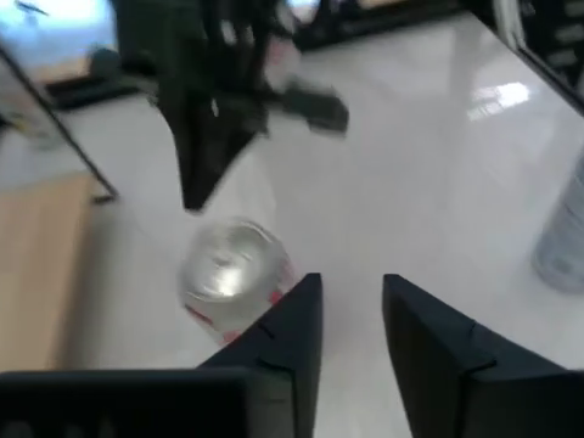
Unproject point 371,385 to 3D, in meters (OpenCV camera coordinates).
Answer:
(0.058, 0.121, 0.281)

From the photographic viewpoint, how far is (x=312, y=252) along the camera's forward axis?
0.366 metres

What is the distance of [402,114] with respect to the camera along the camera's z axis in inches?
18.40

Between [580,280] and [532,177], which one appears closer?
[580,280]

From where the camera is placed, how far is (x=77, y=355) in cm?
34.3

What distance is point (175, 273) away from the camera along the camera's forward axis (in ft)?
1.244

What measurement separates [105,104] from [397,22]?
46.1 centimetres

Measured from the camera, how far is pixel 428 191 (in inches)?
15.07

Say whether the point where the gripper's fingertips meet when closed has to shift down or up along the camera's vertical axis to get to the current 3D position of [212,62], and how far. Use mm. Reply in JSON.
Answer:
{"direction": "up", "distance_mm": 119}

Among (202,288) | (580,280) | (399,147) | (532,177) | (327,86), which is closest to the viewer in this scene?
(202,288)

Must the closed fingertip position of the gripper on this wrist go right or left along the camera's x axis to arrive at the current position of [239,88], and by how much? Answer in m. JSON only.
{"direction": "left", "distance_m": 0.051}

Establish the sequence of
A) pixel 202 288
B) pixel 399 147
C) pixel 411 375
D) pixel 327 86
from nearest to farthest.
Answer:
pixel 411 375, pixel 202 288, pixel 399 147, pixel 327 86

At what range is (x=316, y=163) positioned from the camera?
439 mm

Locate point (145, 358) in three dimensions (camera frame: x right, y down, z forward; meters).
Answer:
(-0.121, 0.115, 0.330)

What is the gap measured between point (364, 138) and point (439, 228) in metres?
0.151

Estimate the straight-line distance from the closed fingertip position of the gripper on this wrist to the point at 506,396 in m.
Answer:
0.062

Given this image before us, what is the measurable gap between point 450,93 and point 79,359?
0.486 meters

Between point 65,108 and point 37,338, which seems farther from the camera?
point 65,108

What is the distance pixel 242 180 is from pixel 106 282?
17.1 centimetres

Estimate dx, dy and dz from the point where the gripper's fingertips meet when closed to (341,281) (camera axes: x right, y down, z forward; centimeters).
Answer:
(2.6, 3.4, 23.1)

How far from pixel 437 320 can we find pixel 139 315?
333 mm

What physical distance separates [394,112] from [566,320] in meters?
0.292

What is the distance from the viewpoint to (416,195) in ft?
1.259

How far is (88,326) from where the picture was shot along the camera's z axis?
0.359 m

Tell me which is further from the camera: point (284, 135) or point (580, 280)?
point (284, 135)

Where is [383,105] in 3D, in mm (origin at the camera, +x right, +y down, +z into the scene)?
(115, -142, 487)

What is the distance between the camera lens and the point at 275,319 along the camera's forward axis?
0.252 ft
